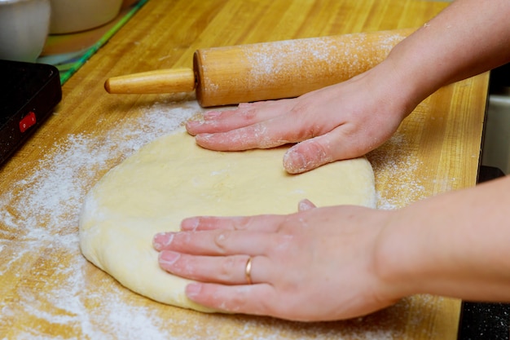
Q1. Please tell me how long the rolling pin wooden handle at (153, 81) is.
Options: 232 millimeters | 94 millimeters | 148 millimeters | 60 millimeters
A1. 94 millimeters

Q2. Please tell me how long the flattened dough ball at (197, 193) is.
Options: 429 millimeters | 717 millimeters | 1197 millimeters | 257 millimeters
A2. 257 millimeters

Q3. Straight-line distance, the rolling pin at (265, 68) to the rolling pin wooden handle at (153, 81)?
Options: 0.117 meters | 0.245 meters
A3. 0.117 meters

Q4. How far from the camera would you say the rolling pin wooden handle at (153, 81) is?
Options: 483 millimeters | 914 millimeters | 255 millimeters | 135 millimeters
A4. 914 millimeters

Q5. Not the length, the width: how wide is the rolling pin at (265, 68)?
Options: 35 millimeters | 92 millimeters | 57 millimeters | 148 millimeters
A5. 57 millimeters

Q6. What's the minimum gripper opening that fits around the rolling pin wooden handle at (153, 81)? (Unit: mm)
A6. 23 millimeters

